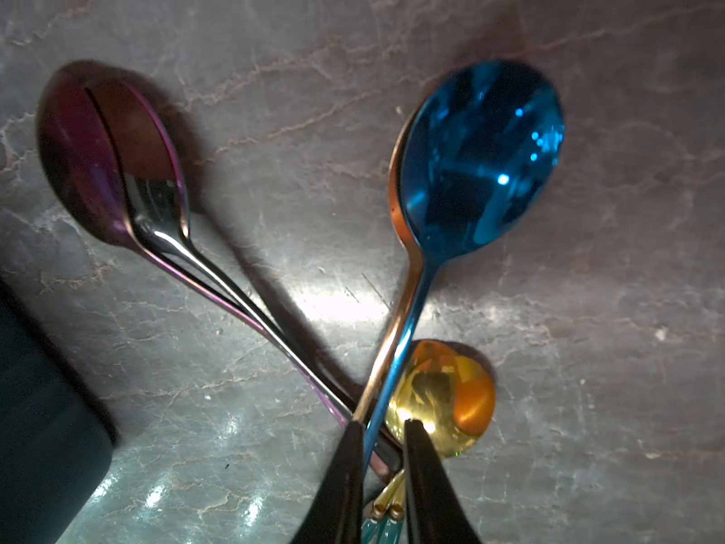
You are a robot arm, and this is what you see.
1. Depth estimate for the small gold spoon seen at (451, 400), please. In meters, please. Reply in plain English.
0.125 metres, roughly.
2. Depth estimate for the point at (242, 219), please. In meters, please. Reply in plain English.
0.117 metres, roughly.
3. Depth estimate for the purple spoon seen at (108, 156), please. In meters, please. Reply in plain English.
0.099 metres, roughly.
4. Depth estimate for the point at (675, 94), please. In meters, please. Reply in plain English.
0.078 metres, roughly.
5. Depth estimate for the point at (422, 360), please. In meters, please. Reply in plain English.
0.124 metres, roughly.
